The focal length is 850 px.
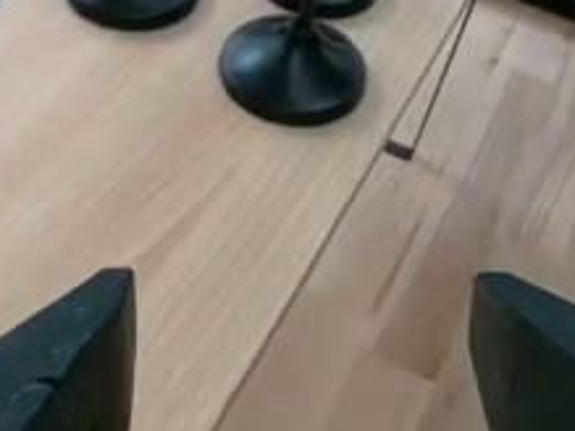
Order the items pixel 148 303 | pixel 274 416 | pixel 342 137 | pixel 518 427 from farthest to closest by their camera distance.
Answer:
pixel 274 416 → pixel 342 137 → pixel 148 303 → pixel 518 427

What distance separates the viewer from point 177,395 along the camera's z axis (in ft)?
0.97

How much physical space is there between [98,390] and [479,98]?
23.75 inches

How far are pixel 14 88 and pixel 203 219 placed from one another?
0.361 feet

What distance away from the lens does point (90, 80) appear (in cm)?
38.5

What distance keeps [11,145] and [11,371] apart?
0.965 feet

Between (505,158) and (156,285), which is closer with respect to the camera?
(156,285)

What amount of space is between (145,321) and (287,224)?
0.07m

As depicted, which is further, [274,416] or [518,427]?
[274,416]

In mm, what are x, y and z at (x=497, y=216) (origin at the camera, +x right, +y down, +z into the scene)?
(139, 0, 578)

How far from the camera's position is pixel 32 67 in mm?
384

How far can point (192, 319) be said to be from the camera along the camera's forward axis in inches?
12.39

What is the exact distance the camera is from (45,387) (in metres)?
0.07

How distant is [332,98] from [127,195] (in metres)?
0.11

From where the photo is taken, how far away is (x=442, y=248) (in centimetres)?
55.4

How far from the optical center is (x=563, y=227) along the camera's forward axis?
58.2 centimetres

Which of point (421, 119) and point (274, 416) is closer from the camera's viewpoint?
point (274, 416)

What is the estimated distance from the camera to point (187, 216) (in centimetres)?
34.4

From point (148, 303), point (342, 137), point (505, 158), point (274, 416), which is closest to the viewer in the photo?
point (148, 303)

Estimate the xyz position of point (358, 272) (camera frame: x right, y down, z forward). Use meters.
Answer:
(0.042, 0.034, 0.530)

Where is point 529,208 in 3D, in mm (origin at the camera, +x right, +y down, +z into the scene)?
(162, -5, 588)

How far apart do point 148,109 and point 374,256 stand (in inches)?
8.34

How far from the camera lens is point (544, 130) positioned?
2.113ft
